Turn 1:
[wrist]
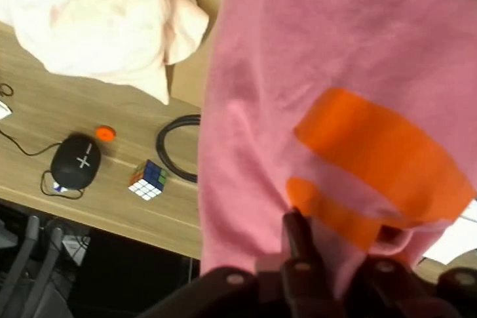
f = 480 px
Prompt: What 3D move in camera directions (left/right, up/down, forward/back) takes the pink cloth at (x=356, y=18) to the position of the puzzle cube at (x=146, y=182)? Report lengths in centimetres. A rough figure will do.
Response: Left by 23 centimeters, down by 6 centimeters and forward by 92 centimeters.

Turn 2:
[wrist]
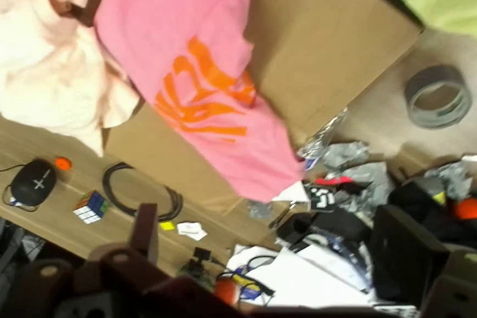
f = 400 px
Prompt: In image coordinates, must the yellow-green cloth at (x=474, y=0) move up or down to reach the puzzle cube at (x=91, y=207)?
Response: Down.

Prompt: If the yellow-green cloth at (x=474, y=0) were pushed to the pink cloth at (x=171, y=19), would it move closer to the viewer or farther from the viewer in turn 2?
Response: Farther.

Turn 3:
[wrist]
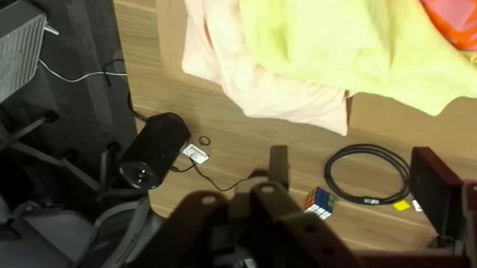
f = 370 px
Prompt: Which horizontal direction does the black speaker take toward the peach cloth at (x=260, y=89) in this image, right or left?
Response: Right.

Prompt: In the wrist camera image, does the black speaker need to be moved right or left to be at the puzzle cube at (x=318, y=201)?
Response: Right.

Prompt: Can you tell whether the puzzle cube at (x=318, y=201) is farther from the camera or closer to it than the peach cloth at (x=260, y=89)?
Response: Farther.

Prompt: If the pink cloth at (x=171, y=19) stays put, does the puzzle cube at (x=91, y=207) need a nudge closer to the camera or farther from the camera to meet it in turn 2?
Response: Closer.

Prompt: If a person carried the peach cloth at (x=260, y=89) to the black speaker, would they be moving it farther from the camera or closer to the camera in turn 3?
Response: Farther.

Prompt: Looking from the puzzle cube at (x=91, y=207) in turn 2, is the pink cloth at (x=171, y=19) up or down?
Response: Up.

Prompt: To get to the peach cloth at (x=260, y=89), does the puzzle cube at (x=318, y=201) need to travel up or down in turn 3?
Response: Up.

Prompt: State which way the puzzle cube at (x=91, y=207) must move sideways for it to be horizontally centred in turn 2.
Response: Right.

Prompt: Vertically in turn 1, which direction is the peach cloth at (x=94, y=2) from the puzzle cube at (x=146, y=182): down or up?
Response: Up.

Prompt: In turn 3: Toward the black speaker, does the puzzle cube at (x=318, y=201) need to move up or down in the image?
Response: Up.

